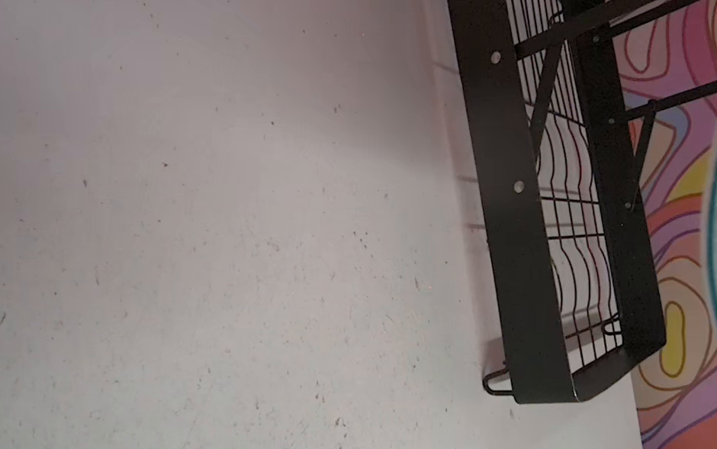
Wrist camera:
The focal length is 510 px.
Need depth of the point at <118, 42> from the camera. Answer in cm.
25.1 centimeters
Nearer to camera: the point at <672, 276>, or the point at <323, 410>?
the point at <323, 410>
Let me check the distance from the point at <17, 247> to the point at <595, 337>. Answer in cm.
50.8 centimeters
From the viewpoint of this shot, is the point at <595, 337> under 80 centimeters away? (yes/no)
yes
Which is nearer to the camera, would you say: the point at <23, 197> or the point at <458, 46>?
the point at <23, 197>
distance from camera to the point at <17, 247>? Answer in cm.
20.5 centimeters
